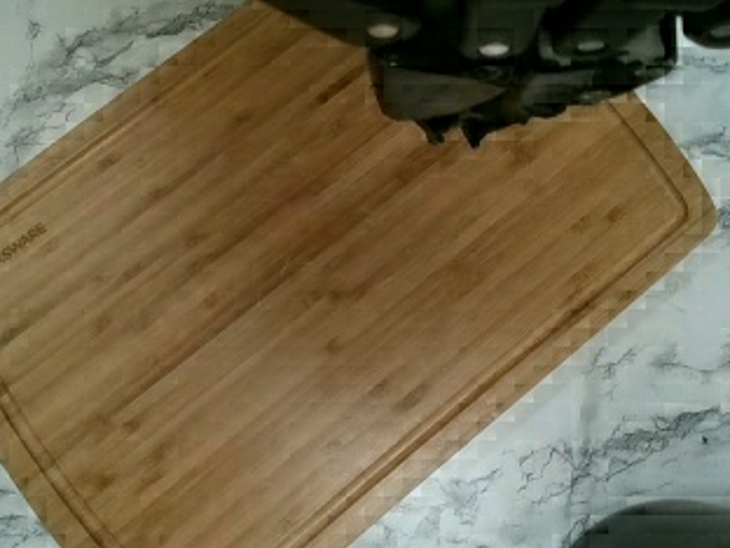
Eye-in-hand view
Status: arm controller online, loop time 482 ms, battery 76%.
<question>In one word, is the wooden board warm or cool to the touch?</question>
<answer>Unknown</answer>
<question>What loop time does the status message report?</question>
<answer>482 ms</answer>
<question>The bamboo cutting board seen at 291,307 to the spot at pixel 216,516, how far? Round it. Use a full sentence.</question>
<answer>Taking depth into account, the bamboo cutting board seen at 291,307 and the spot at pixel 216,516 are 12 centimeters apart.</answer>
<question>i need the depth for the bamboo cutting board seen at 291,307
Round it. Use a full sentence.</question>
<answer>From where the picture was taken, the bamboo cutting board seen at 291,307 is about 42 centimeters away.</answer>
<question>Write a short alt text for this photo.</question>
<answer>A wooden cutting board lies at an angle on a marble-patterned surface, with a dark gripper at the top.</answer>
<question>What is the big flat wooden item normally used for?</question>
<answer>It is normally used as a surface for chopping and slicing food.</answer>
